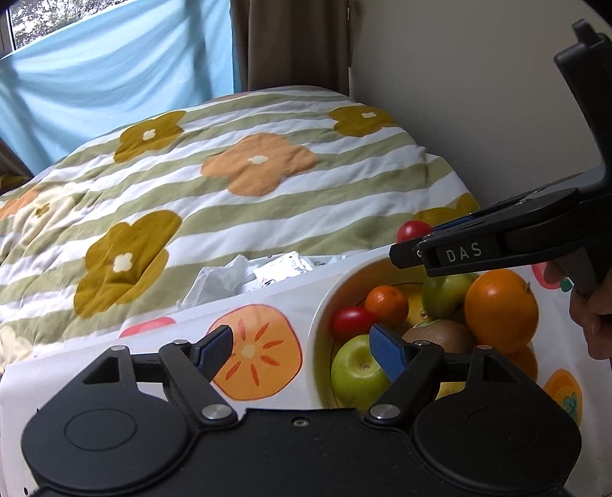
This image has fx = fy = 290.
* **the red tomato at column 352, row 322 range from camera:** 20 cm
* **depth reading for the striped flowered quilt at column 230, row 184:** 63 cm
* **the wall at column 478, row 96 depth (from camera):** 61 cm
